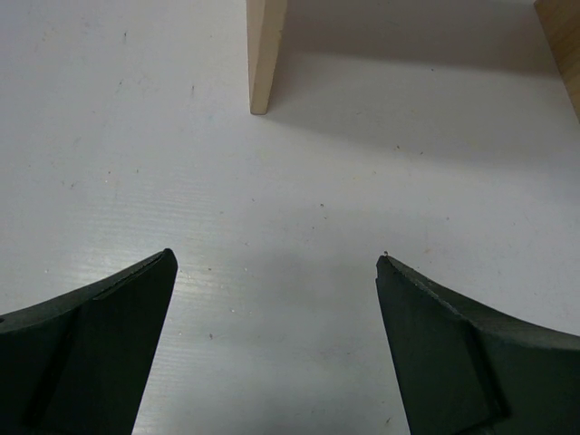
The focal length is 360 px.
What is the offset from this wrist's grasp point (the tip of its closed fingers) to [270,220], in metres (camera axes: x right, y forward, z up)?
(-0.009, 0.153, 0.017)

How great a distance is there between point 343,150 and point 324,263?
11.1 centimetres

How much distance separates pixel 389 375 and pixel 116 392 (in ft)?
0.759

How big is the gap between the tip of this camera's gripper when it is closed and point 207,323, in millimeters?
144

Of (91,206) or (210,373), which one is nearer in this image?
(210,373)

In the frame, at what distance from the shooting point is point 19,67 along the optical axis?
307 mm

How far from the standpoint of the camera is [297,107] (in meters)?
0.344

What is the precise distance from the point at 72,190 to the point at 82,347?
23.8 cm

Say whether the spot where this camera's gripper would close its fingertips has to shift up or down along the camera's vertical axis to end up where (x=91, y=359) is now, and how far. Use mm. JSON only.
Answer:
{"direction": "down", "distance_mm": 17}

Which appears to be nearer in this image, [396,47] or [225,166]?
[225,166]

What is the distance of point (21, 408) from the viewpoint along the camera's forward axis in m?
0.068

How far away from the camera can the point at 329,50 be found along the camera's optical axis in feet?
1.229

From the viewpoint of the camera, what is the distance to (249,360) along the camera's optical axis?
0.869 feet

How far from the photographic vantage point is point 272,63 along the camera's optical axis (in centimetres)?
27.5

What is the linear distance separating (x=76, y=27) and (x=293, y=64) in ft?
0.682

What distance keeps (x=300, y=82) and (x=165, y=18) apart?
0.490ft

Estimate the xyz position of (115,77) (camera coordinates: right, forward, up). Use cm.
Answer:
(-15.8, 32.0, 13.0)

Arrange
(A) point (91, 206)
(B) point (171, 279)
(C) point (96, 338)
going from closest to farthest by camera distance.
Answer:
(C) point (96, 338) → (B) point (171, 279) → (A) point (91, 206)

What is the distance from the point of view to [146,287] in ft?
0.397

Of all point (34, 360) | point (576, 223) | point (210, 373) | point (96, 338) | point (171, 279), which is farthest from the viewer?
point (576, 223)

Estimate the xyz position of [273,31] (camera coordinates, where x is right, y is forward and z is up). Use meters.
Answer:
(-0.011, 0.246, 0.131)

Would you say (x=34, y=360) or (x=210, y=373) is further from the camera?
(x=210, y=373)

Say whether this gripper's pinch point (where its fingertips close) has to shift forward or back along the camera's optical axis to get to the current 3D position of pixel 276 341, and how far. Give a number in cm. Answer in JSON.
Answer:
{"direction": "forward", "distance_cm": 12.3}

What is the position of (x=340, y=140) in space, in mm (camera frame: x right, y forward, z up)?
(50, 341, 77)

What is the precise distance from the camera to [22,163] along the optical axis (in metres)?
0.282

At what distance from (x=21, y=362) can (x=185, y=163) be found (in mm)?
255

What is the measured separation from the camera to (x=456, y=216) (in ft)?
1.103
